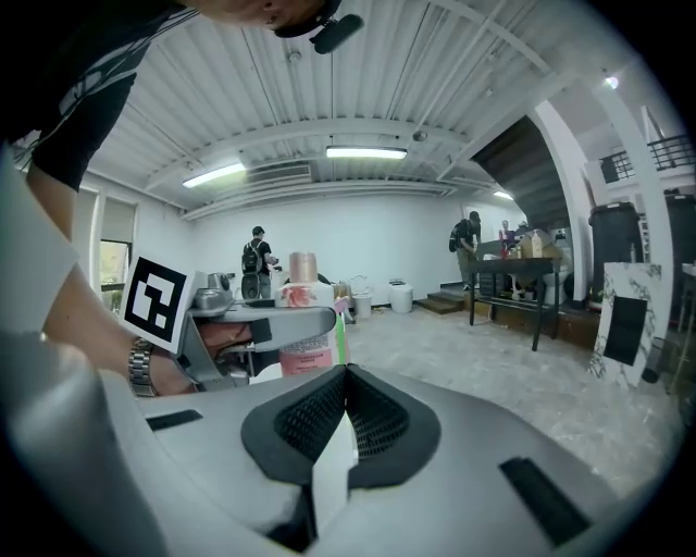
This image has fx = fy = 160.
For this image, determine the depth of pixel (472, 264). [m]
1.922m
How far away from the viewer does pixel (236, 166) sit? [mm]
1891mm
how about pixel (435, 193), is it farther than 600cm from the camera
No
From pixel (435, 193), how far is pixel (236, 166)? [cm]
427.1cm
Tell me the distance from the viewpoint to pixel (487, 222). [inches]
153.1in
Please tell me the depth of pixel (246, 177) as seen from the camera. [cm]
243.4cm
